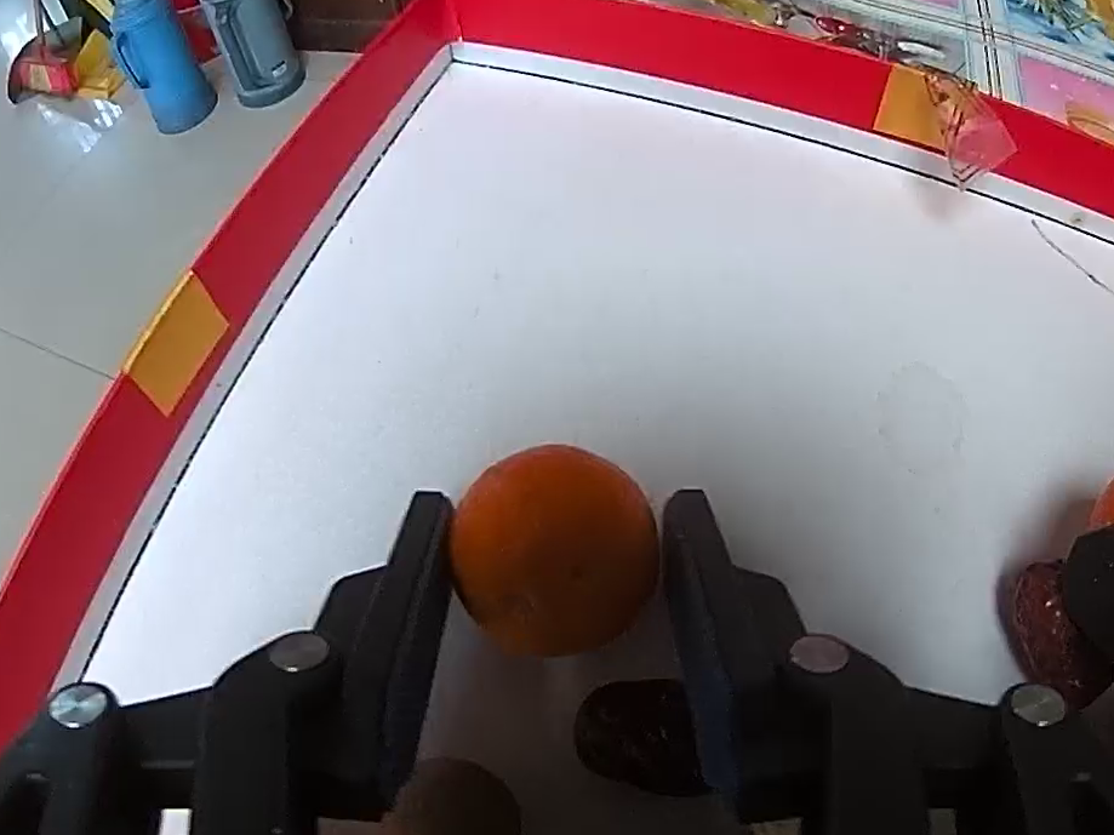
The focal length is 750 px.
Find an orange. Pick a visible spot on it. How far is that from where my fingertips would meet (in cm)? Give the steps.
Where the fingertips would meet: at (551, 521), depth: about 13.1 cm
Orange: at (550, 543), depth: about 10.0 cm
Forward = object depth - fingertip depth = 10.0 - 13.1 = -3.1 cm
Right of the fingertips: about 0.0 cm
Down from the fingertips: about -0.5 cm
Distance = sqrt(forward^2 + right^2 + down^2) = sqrt((-3.1)^2 + 0.0^2 + (-0.5)^2) = 3.1 cm
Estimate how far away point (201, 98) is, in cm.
142.6
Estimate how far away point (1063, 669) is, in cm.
9.6
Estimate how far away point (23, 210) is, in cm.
139.0
